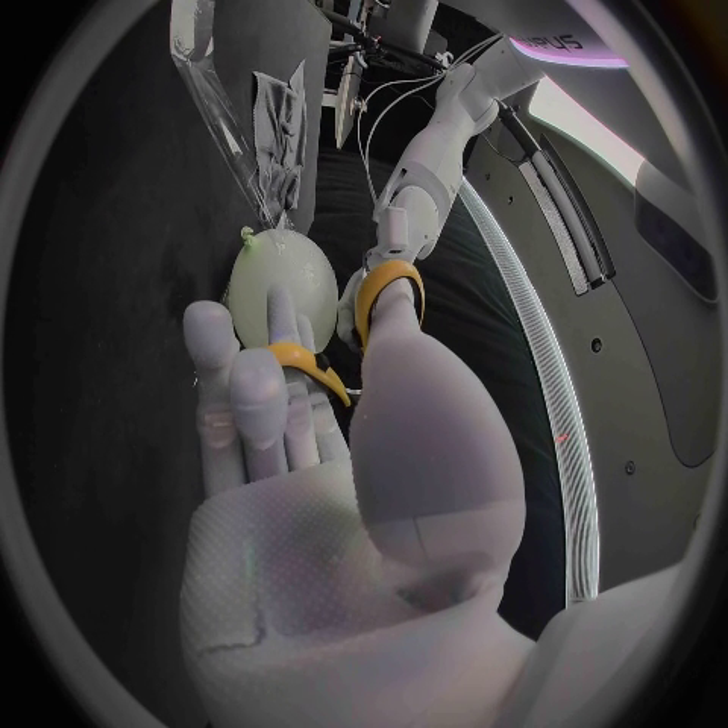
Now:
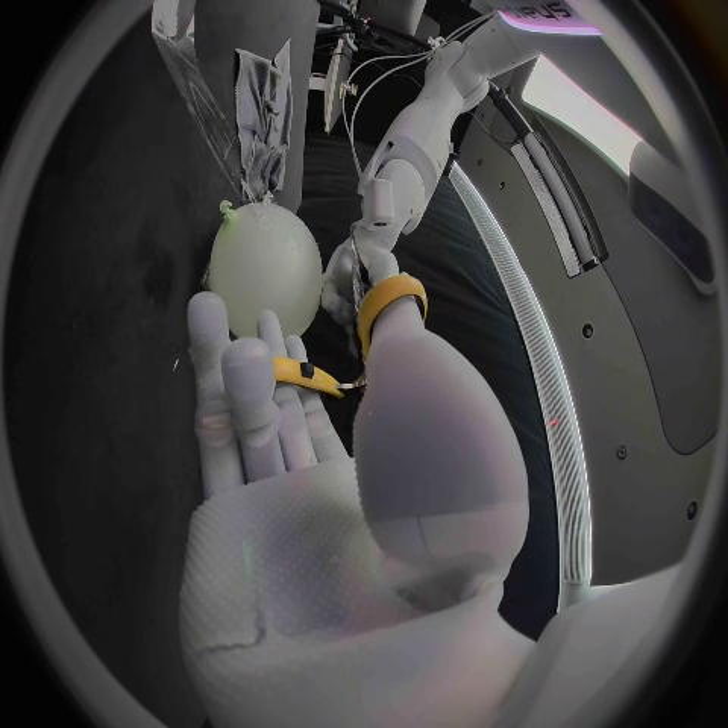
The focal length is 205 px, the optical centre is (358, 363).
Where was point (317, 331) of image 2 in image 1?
[331, 349]
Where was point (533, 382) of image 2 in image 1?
[542, 398]
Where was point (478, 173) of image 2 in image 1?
[487, 188]
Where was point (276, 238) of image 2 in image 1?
[295, 266]
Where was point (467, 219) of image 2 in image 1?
[477, 234]
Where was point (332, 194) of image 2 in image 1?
[344, 210]
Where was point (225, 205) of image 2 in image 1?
[246, 231]
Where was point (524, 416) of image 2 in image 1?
[532, 432]
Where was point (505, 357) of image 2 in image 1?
[514, 373]
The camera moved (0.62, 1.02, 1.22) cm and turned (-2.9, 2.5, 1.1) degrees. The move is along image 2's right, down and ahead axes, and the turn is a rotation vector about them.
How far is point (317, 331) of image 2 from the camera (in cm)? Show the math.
Same point in image 1: (331, 349)
Lens distortion: small
With the camera's turn undone = (331, 349) rotated by (2.9, -2.5, -1.1) degrees = (321, 339)
Parallax in y = 339 - 331 = 8 px, too small to triangulate
Depth by eye: about 85.8 cm
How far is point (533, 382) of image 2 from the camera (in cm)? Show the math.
Same point in image 1: (542, 398)
Lens distortion: too large to triangulate
Depth by eye: about 116.2 cm
